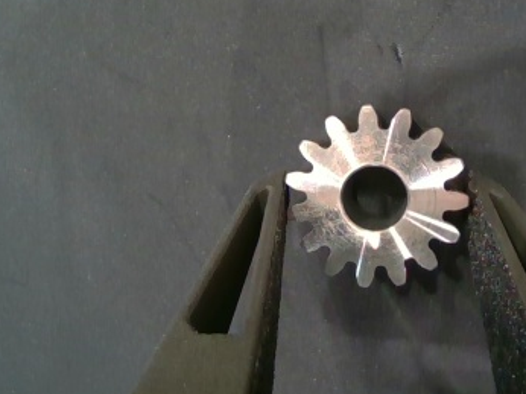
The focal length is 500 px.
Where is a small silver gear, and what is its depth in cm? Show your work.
Pixel: (417, 219)
Opposite edges: (302, 221), (462, 168)
Size in the image = sqrt((462 - 302)**2 + (221 - 168)**2) = 169 px
Actual size ~ 4.1 cm
Depth = focal length * actual size / size in the image = 500 * 4.1 / 169 = 12.1 cm
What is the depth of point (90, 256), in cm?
15.2
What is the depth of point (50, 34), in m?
0.142
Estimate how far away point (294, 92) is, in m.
0.135
